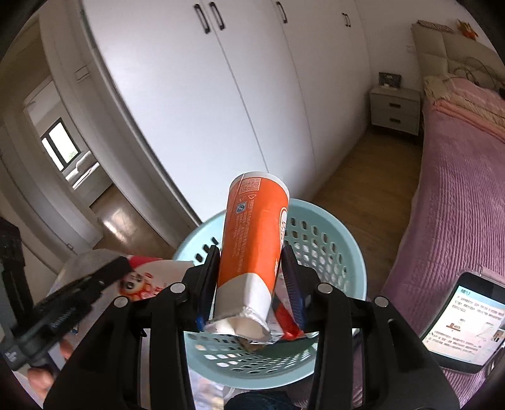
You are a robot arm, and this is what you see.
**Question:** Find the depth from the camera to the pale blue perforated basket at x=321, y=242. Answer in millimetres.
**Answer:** It's about 274 mm away.

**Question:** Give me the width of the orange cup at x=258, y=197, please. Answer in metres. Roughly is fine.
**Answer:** Just about 0.03 m.

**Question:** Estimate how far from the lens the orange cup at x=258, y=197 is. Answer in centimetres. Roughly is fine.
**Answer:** Roughly 12 cm from the viewpoint.

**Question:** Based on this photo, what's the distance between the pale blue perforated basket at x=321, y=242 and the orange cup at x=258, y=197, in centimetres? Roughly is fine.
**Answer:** My estimate is 20 cm.

